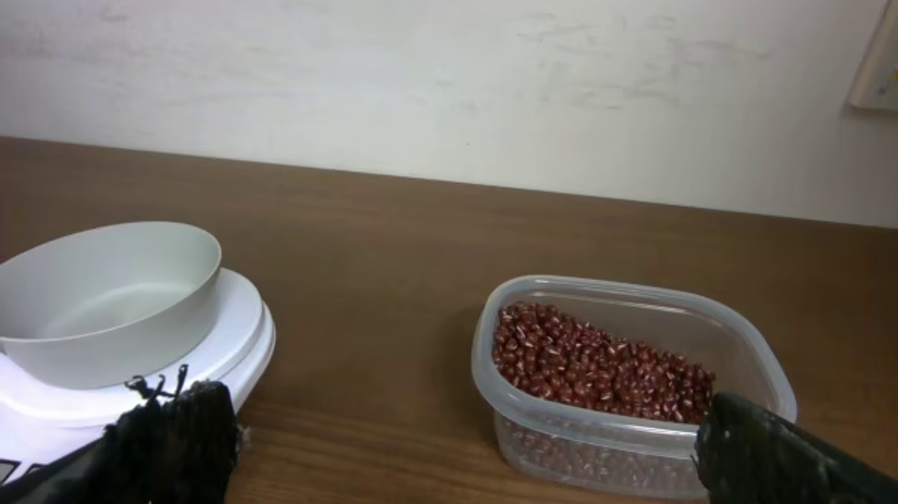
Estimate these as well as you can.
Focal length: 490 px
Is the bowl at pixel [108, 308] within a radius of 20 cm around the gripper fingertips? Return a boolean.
false
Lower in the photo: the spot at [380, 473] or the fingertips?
the spot at [380, 473]
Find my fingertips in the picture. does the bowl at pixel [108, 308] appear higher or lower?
higher
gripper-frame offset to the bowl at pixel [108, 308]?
left: 24.1 cm / down: 10.5 cm / forward: 19.3 cm
